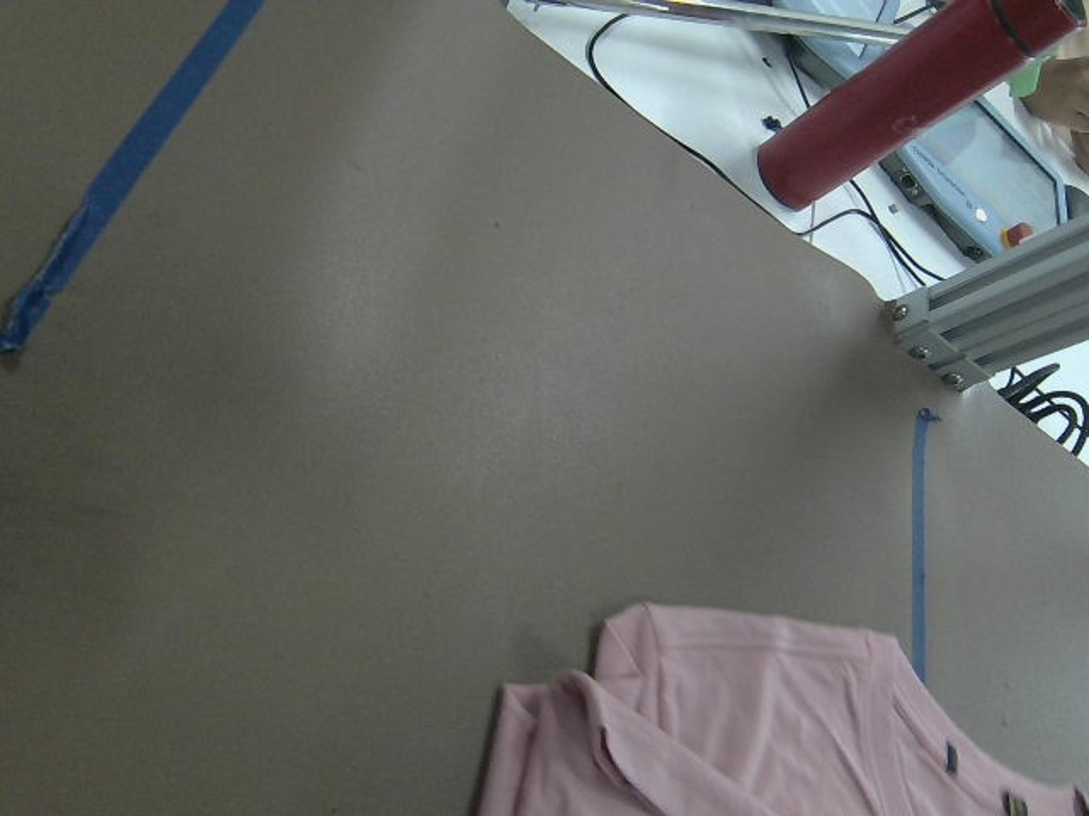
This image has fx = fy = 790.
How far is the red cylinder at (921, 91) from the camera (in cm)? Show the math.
Real size ~ 5.8 cm
Edge pixels: (893, 48), (939, 118)
Size in pixels = sqrt((939 - 893)**2 + (118 - 48)**2) = 84 px
Depth = focal length * real size / size in pixels = 790 * 5.8 / 84 = 54.5 cm
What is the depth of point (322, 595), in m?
0.241
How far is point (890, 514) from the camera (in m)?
0.414
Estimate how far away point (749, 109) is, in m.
0.663
